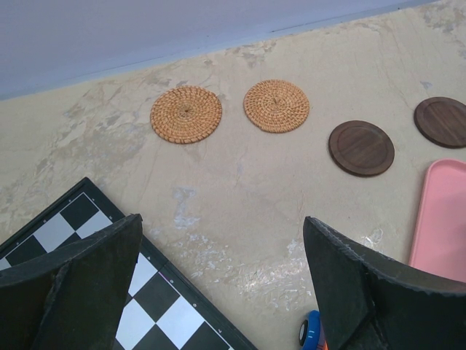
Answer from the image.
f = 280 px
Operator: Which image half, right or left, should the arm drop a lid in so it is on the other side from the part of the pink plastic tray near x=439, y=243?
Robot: left
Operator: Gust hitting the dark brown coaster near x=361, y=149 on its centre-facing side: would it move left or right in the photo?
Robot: right
